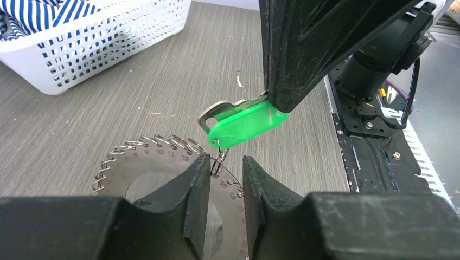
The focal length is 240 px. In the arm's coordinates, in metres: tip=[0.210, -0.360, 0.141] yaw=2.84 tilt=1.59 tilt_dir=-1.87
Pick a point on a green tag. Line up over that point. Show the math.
Green tag: at (234, 129)
Where the gripper would land: (226, 159)
Error right in the picture: about 0.002 m
Error up in the picture: about -0.004 m
Picture right, in the arm's axes = (cos(yaw), sin(yaw)) = (cos(2.84), sin(2.84)) = (-0.955, 0.297)
Picture up, in the arm's axes = (-sin(yaw), cos(yaw)) = (-0.297, -0.955)
Move = error right * picture right + error up * picture up = 0.002 * (-0.955, 0.297) + (-0.004) * (-0.297, -0.955) = (-0.001, 0.004) m
New position = tip + move = (0.210, -0.360) + (-0.001, 0.004) = (0.209, -0.356) m
Distance to move = sqrt((-0.001)^2 + 0.004^2) = 0.004 m
Already lined up (within 0.02 m)? 0.004 < 0.02, so yes
